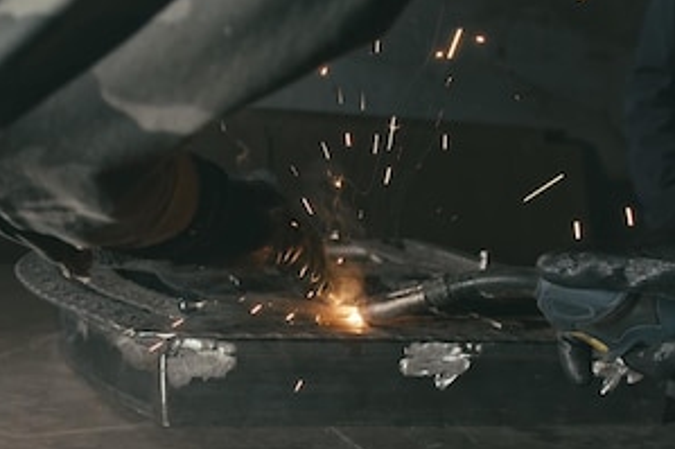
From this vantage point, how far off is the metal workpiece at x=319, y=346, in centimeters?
98.0 cm

